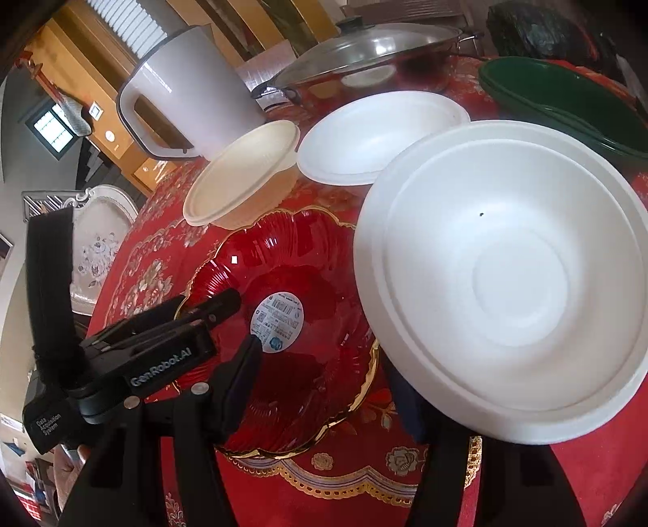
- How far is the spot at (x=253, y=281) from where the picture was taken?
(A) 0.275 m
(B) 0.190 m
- (B)
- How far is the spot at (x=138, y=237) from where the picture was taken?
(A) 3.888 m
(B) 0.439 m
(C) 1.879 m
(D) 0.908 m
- (B)
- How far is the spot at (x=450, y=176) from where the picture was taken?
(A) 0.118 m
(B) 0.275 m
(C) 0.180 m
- (A)
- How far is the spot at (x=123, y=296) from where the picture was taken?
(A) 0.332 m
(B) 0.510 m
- (A)
